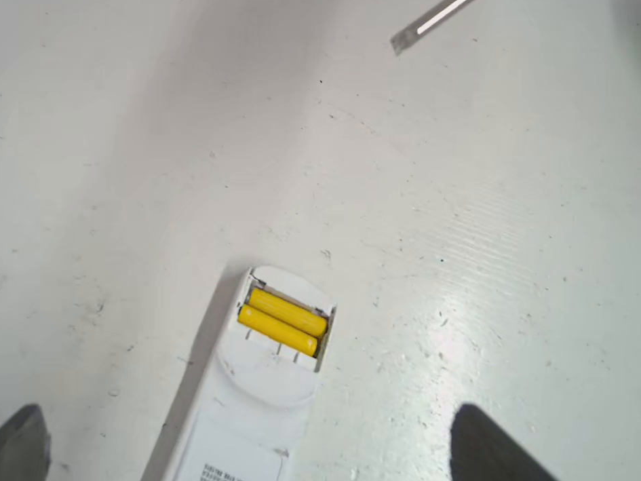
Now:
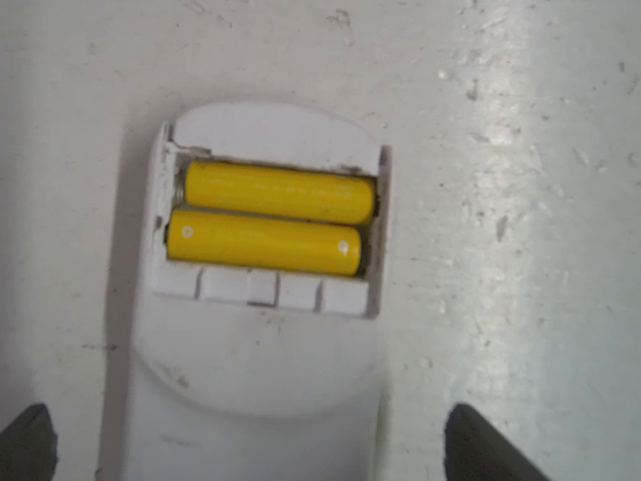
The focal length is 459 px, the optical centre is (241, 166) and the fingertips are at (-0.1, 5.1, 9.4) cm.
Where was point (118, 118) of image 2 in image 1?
[225, 260]
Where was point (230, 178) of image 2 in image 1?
[270, 298]
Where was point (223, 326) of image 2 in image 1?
[254, 354]
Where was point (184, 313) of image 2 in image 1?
[240, 343]
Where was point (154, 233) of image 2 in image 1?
[235, 308]
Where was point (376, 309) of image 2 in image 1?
[318, 370]
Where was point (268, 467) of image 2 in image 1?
[257, 428]
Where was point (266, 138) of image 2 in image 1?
[289, 287]
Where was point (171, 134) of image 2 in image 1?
[252, 272]
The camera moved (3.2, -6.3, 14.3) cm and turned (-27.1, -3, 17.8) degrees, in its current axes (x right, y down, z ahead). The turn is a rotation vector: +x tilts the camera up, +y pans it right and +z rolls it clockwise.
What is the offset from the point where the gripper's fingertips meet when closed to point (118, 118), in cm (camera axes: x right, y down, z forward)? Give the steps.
Match in image 1: (225, 260)
Lens distortion: small
With the camera's turn undone = (225, 260) rotated by (27.1, 3, -17.8) degrees = (245, 39)
Disparity in x = 245 - 118 = 127 px
Pixels from centre = 245 - 241 = 4 px
Depth = (focal length * move right - pixels from centre * move ahead) / disparity = (459 * 3.2 - 4 * 14.3) / 127 = (1468.8 - 57.2) / 127 = 1411.6 / 127 = 11.1 cm
Right of the camera = (x - centre x) * depth / focal length = (118 - 241) * 11.1 / 459 = -3.0 cm
Down from the camera = (y - centre y) * depth / focal length = (118 - 166) * 11.1 / 459 = -1.2 cm
Offset = (right, down, depth) - fingertips = (-3.0, -1.2, 11.1) - (-0.1, 5.1, 9.4) = (-2.9, -6.3, 1.7) cm
Would the fingertips close on that exact spot? no
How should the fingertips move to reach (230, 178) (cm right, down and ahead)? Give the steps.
Match in image 1: (270, 298)
Lens distortion: small, but non-square pixels can throw off triangulation
Estimated depth: about 10.3 cm
Right of the camera = (x - centre x) * depth / focal length = (230 - 241) * 10.3 / 459 = -0.2 cm
Down from the camera = (y - centre y) * depth / focal length = (178 - 166) * 10.3 / 459 = 0.3 cm
Offset = (right, down, depth) - fingertips = (-0.2, 0.3, 10.3) - (-0.1, 5.1, 9.4) = (-0.1, -4.8, 0.9) cm
Would the fingertips close on that exact spot? no
